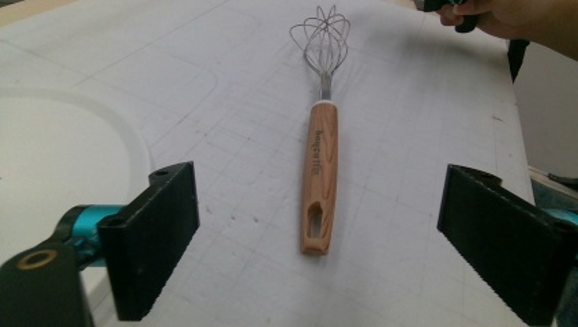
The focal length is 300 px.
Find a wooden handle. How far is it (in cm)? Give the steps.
Location: (319, 173)
Edge pixels: (302, 177), (335, 178)
Apparent size = sqrt((335 - 302)^2 + (178 - 177)^2) = 33 px
Actual size ≈ 2.2 cm
Distance from the camera = focal length * actual size / apparent size = 300 * 2.2 / 33 = 20.0 cm
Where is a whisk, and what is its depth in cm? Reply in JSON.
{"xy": [319, 38], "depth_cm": 37.2}
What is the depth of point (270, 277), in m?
0.163
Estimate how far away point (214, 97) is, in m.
0.265
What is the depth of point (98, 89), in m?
0.251
